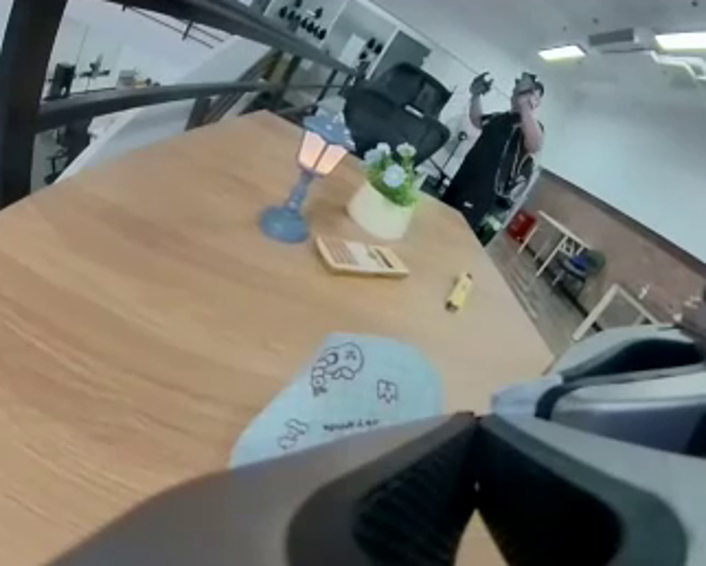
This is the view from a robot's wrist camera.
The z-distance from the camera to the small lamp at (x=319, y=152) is 42.3 centimetres.
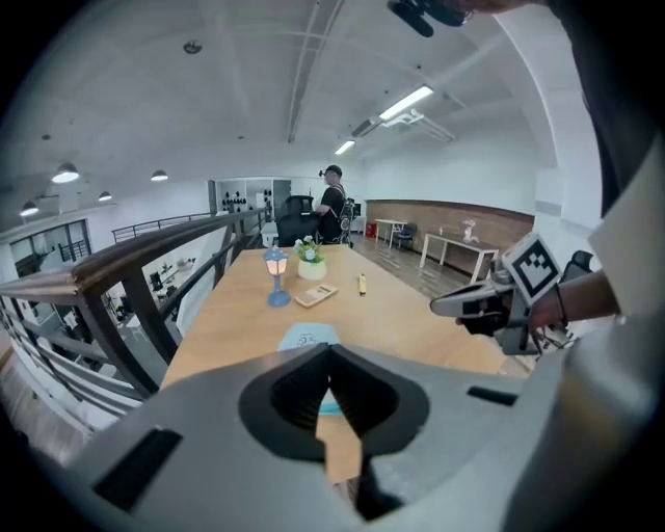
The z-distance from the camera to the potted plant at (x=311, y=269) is 64.4 centimetres.
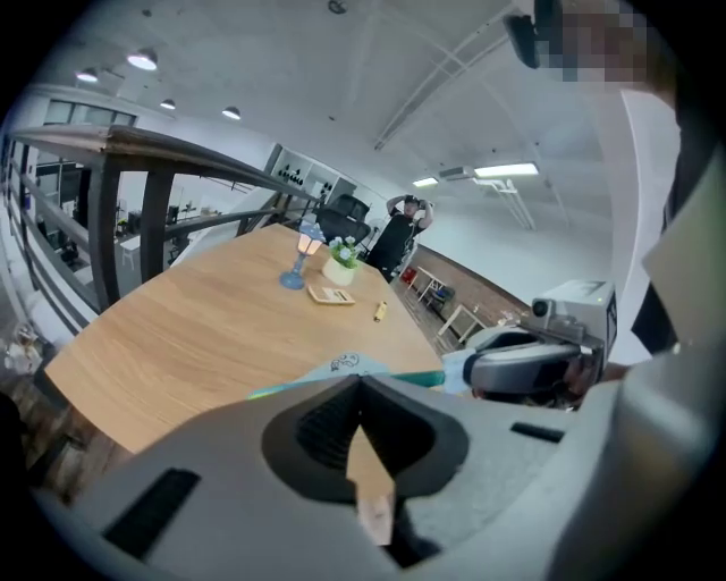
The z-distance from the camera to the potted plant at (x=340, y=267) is 62.7 centimetres.
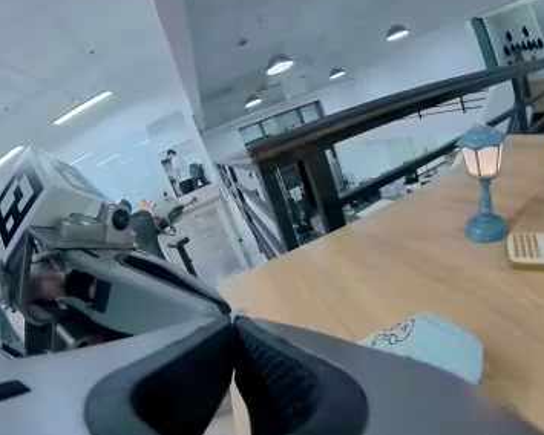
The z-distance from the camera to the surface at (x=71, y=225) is 11.7 centimetres.
